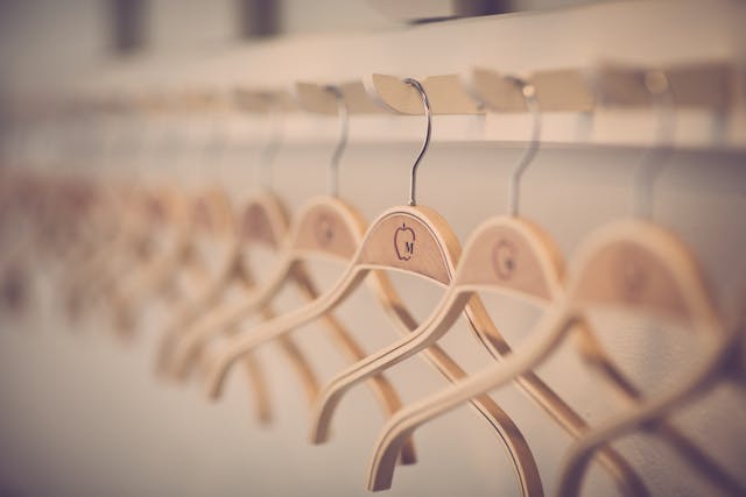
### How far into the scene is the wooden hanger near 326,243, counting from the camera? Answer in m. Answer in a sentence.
The wooden hanger near 326,243 is at a depth of 0.87 m.

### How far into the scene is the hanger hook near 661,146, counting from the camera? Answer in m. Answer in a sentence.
The hanger hook near 661,146 is at a depth of 0.74 m.

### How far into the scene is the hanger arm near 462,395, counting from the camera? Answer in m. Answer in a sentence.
The hanger arm near 462,395 is at a depth of 0.74 m.

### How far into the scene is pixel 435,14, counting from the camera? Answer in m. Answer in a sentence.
Pixel 435,14 is at a depth of 0.95 m.

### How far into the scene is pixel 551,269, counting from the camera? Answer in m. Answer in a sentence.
Pixel 551,269 is at a depth of 0.70 m.

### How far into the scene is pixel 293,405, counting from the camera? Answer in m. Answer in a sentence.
Pixel 293,405 is at a depth of 1.16 m.

